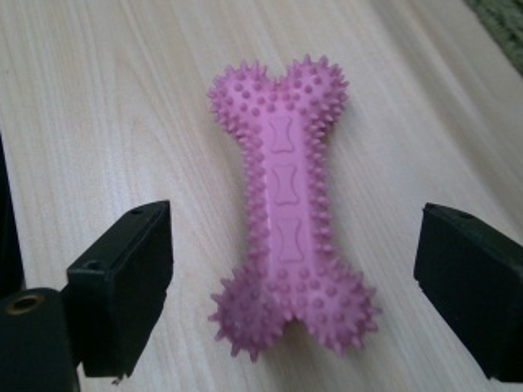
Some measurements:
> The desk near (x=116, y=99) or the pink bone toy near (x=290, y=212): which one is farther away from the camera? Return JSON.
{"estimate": "desk"}
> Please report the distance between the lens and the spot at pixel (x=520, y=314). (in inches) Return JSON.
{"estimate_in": 2.6}
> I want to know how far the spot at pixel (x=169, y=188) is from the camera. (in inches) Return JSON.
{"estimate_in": 6.5}
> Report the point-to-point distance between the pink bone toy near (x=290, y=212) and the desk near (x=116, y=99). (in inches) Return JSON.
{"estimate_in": 4.5}
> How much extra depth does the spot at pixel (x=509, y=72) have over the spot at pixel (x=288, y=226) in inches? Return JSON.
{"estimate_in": 1.6}
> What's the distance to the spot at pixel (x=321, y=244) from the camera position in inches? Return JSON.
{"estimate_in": 4.9}
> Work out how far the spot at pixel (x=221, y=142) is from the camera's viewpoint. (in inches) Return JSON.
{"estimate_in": 6.7}
